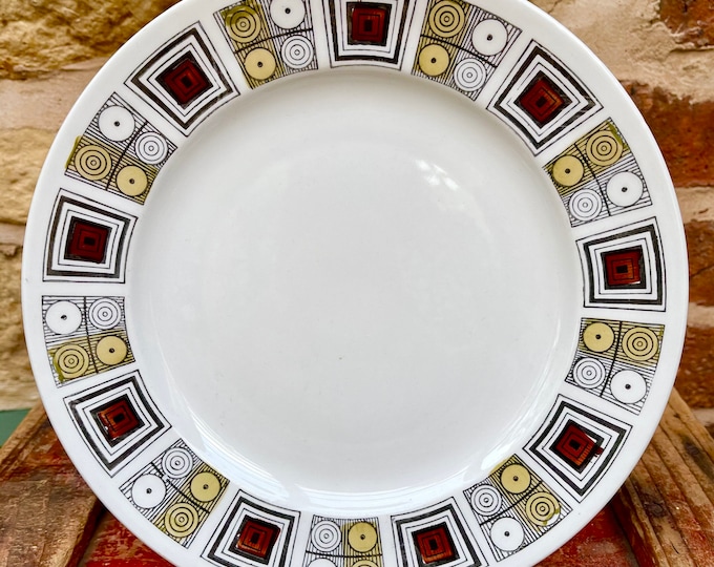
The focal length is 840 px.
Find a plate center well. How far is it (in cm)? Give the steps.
Pixel: (355, 290)
Edge pixels: (131, 265), (575, 318)
Apparent size = sqrt((575 - 131)^2 + (318 - 265)^2) = 447 px
True size ≈ 16.8 cm
Depth = focal length * true size / apparent size = 840 * 16.8 / 447 = 31.6 cm
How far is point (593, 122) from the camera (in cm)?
29.4
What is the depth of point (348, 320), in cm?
31.7
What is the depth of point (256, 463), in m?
0.321
